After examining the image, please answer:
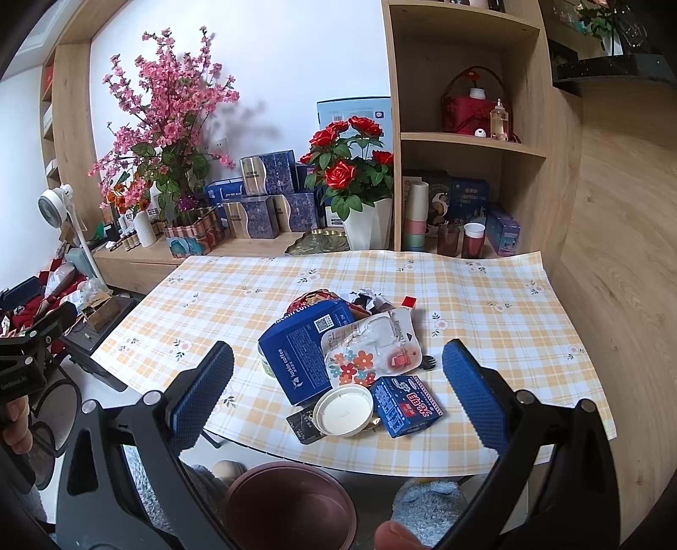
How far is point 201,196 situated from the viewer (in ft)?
3.56

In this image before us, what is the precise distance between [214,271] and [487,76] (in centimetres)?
114.7

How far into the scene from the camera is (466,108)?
24.78 inches

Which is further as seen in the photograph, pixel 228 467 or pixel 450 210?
pixel 450 210

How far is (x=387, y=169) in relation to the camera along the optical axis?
66.6 centimetres

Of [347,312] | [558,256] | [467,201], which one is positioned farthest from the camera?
[467,201]

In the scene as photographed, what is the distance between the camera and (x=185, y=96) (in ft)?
2.38

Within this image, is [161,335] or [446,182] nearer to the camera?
[161,335]

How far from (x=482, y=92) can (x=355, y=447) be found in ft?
3.25

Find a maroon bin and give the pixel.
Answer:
(292, 504)

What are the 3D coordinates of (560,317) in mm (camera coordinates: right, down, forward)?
(543, 113, 463)

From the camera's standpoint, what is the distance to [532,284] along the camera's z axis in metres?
0.58

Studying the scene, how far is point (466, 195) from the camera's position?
33.72 inches

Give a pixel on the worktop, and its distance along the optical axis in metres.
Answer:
(487,305), 0.543 metres

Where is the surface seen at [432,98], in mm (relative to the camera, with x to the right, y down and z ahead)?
(330, -615, 735)

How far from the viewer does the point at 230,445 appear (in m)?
0.73

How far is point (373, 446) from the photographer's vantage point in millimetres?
314

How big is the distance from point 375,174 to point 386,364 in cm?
47.8

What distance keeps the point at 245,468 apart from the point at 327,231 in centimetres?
93.3
